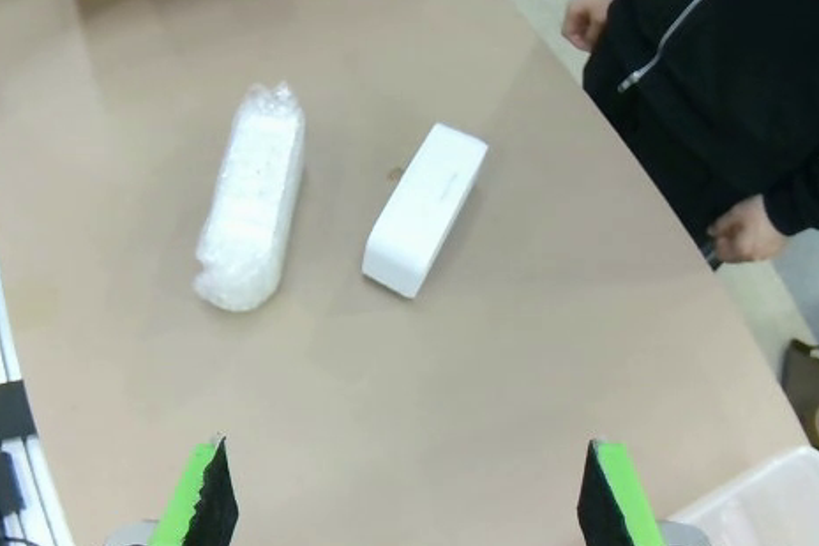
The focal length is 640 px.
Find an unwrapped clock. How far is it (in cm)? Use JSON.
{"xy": [428, 209], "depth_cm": 47.1}
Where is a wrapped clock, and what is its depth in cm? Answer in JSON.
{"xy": [253, 198], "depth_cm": 45.4}
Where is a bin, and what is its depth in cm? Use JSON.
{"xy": [770, 516], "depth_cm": 42.0}
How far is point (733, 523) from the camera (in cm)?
44.9
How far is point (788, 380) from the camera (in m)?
1.50
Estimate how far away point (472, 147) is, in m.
0.50
